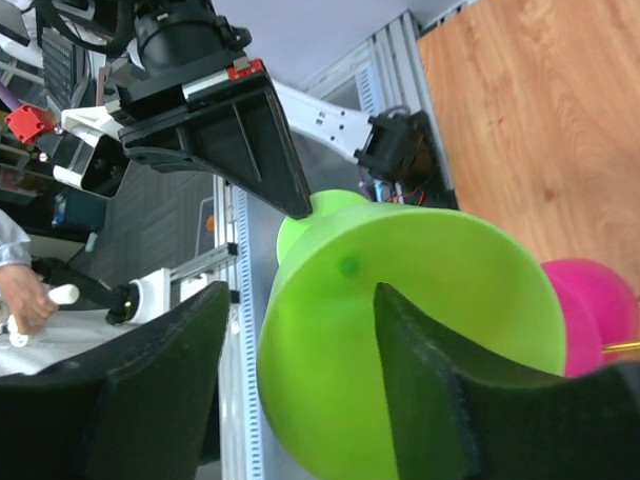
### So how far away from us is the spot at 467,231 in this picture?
approximately 11.7 centimetres

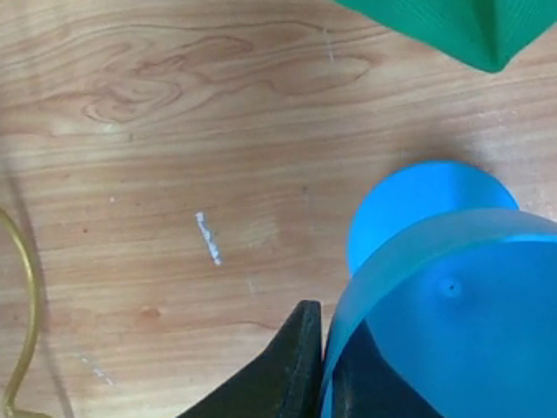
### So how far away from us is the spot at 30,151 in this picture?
approximately 31.0 centimetres

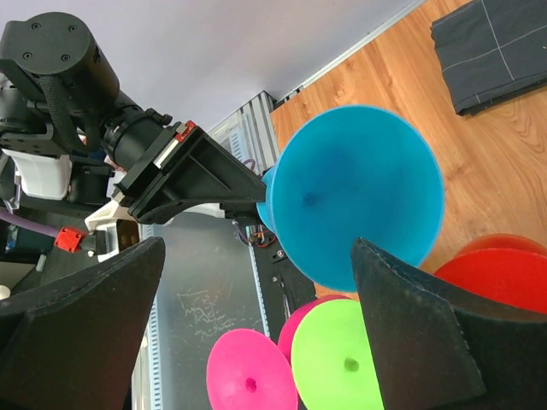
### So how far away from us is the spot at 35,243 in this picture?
approximately 318.8 centimetres

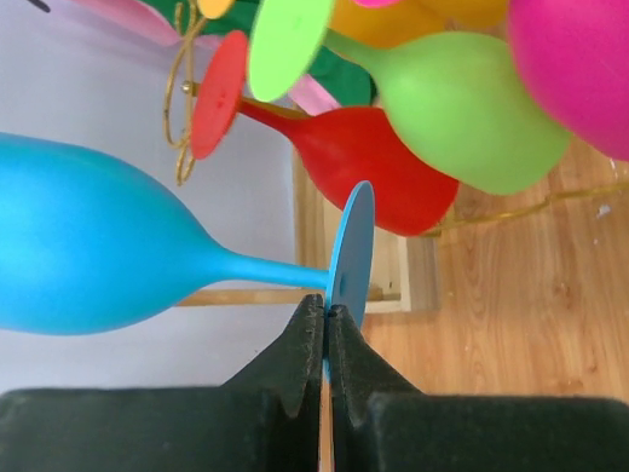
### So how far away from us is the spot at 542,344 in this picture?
approximately 45.3 centimetres

